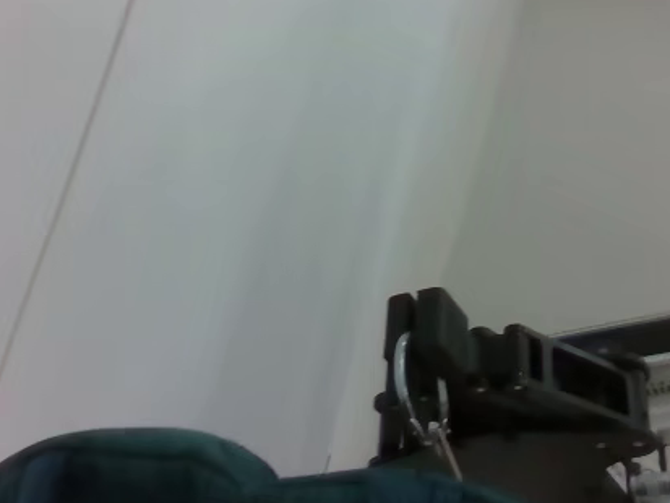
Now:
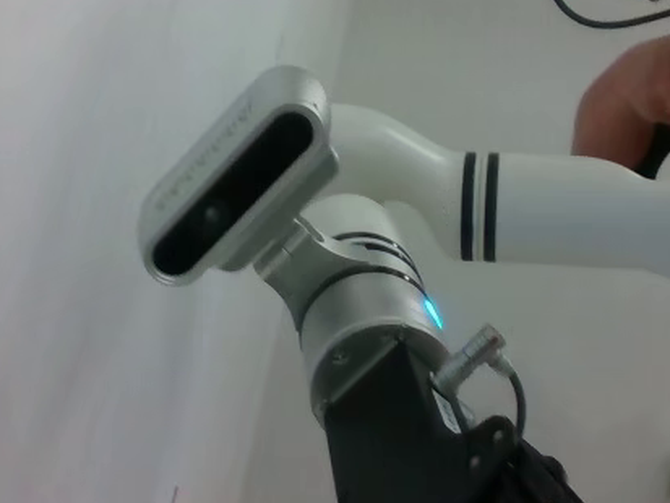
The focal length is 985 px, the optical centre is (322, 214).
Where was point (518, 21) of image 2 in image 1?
out of view
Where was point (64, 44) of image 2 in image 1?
[250, 23]
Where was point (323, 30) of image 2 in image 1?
[495, 17]
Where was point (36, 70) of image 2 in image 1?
[225, 47]
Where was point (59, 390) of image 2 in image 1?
[232, 350]
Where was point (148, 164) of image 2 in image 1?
[321, 142]
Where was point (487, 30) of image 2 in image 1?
[667, 18]
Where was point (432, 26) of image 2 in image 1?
[608, 14]
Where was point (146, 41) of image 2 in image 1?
[325, 23]
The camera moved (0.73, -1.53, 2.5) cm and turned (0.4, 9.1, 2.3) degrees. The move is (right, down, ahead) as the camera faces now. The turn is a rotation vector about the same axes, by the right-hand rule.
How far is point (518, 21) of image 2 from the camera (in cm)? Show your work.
Match in image 1: out of view, so can't triangulate
Depth by eye ≈ 171.2 cm
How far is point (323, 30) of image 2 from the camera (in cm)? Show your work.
Match in image 1: (495, 17)
Lens distortion: small
Without the rotation = (495, 17) rotated by (-0.4, -9.1, -2.3) degrees = (329, 23)
Parallax in y = 23 - 30 = -7 px, too small to triangulate
Depth by eye ≈ 155.9 cm
